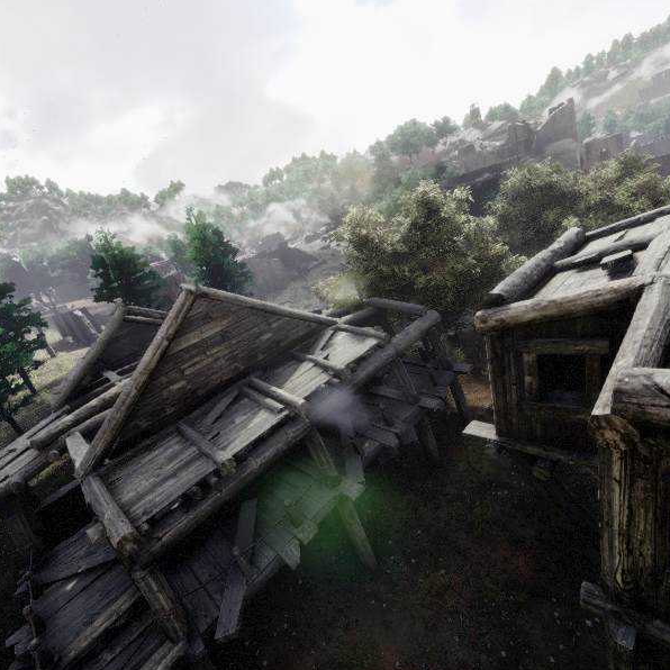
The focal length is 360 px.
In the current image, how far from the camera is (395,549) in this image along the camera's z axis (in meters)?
11.0

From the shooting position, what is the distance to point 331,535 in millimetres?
11804

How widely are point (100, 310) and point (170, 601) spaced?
6966cm

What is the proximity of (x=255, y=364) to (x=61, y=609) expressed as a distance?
785 cm

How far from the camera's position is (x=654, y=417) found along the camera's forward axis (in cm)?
310

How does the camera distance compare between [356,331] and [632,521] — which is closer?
[632,521]

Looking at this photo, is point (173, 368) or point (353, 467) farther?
point (353, 467)

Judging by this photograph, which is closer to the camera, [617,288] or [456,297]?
[617,288]

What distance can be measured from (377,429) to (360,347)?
275 cm

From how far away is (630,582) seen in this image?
3931 mm

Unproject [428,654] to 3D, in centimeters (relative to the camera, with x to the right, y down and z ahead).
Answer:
(230, 782, 865)

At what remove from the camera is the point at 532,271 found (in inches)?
275

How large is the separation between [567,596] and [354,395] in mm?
8375

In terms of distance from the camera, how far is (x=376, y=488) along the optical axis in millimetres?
13036

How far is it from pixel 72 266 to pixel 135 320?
218 ft

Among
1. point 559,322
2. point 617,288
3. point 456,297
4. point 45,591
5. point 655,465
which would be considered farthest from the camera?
point 456,297

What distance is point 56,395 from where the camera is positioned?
1830 centimetres

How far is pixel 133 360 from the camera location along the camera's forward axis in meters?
21.3

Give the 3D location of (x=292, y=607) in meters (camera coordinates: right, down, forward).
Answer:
(-1.20, 7.82, 10.22)

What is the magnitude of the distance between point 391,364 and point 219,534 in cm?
713

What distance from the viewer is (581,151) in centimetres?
7121

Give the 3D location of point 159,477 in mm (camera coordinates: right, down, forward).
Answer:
(-3954, 3208, 8090)

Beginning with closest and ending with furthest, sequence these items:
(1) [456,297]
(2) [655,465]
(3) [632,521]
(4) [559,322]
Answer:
1. (2) [655,465]
2. (3) [632,521]
3. (4) [559,322]
4. (1) [456,297]
